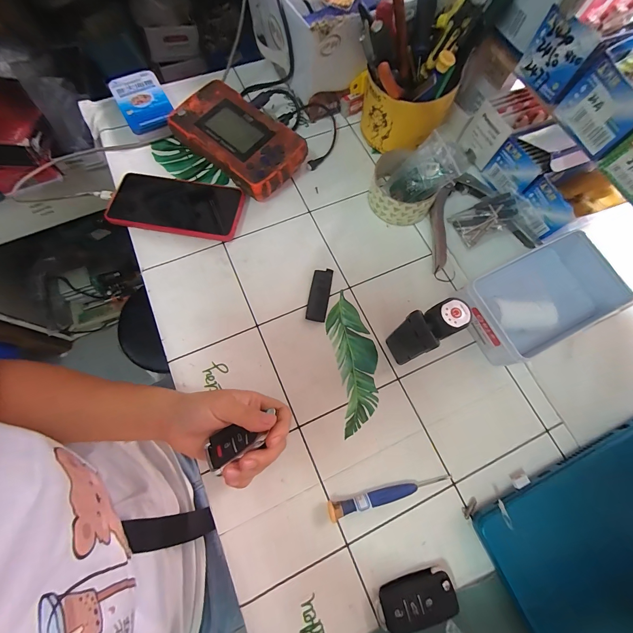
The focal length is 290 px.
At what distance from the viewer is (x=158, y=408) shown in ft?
0.909

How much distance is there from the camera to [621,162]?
0.266 metres

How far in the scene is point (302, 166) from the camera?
40.6 cm

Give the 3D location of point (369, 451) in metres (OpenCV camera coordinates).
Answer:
(0.054, 0.139, 0.302)

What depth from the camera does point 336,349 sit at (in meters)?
0.334

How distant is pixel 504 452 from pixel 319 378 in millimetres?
206

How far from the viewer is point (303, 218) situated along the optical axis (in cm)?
38.9

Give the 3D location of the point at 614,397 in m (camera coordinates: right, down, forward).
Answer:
(0.332, 0.090, 0.326)

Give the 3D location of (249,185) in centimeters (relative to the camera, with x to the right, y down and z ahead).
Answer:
(-8.2, -16.2, 36.1)

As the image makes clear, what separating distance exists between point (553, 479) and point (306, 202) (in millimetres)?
408

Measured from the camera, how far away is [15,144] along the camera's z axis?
45.8cm

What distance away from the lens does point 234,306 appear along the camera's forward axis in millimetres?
347

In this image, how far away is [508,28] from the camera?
0.323m

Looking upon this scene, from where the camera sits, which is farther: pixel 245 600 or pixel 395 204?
pixel 395 204

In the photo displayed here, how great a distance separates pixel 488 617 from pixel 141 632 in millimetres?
339

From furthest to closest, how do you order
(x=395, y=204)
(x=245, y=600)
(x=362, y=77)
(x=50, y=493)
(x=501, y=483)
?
(x=362, y=77)
(x=395, y=204)
(x=501, y=483)
(x=245, y=600)
(x=50, y=493)

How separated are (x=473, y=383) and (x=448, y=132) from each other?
354 mm

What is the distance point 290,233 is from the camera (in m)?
0.381

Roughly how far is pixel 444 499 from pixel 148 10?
84.0 cm

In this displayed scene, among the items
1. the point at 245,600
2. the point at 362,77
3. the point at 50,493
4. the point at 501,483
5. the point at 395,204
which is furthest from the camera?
the point at 362,77

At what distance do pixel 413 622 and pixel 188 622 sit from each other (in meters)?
0.294

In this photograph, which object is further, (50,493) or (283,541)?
(283,541)

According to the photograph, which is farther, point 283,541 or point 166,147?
point 166,147
